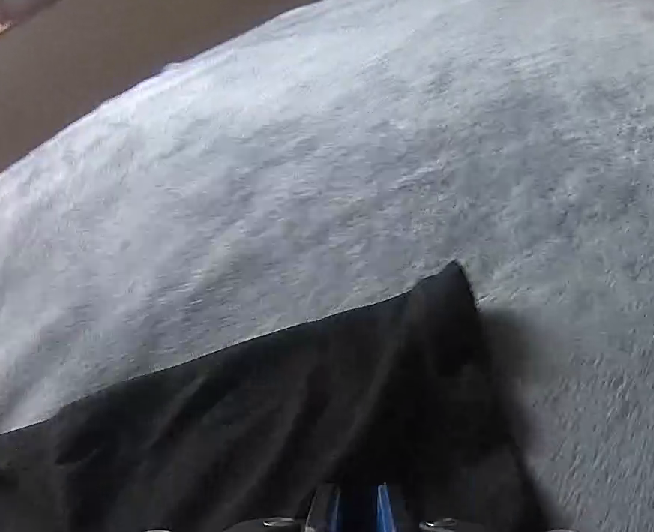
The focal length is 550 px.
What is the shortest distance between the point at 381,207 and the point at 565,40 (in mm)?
223

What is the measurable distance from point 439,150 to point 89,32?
41.53 inches

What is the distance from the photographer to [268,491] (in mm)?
148

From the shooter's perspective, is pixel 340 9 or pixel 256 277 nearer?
pixel 256 277

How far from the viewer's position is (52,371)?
0.26 meters

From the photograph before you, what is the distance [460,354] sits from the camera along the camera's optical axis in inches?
6.57

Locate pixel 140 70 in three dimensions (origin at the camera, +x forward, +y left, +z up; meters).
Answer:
(1.132, 0.405, 0.440)

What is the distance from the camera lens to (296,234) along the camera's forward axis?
26.8 cm

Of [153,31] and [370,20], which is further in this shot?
[153,31]

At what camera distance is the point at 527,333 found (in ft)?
0.60

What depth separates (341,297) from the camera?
8.94 inches

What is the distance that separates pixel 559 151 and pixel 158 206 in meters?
0.23

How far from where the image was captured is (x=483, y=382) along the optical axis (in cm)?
15.9

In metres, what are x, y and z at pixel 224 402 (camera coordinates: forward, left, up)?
(0.168, 0.032, -0.042)

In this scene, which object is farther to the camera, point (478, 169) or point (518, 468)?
point (478, 169)

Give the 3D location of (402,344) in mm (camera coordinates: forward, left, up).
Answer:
(170, -23, -24)

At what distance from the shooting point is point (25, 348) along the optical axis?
27.8 cm

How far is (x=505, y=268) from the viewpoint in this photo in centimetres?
21.0

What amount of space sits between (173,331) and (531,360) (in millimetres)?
154

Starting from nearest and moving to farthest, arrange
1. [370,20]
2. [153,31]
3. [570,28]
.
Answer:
[570,28]
[370,20]
[153,31]

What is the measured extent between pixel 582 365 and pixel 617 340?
0.053 ft

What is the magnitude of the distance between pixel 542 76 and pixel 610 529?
0.28 meters

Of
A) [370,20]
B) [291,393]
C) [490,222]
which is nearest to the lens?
[291,393]
